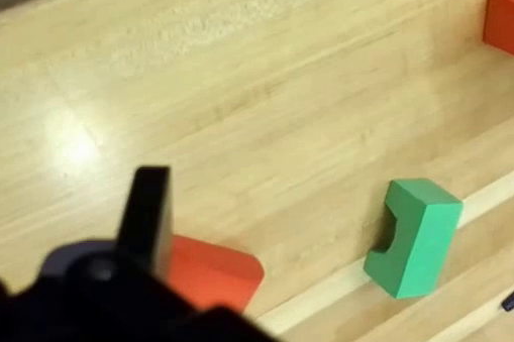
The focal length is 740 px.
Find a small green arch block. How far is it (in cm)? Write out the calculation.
Location: (404, 268)
Opposite edges: (394, 296), (430, 181)
Span in the image = sqrt((430 - 394)^2 + (296 - 181)^2) = 121 px
True span: about 8.4 cm
Distance from the camera = focal length * true span / span in the image = 740 * 8.4 / 121 = 51.4 cm
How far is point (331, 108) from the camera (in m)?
0.458
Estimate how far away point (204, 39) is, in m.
0.389
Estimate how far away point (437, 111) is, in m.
0.510
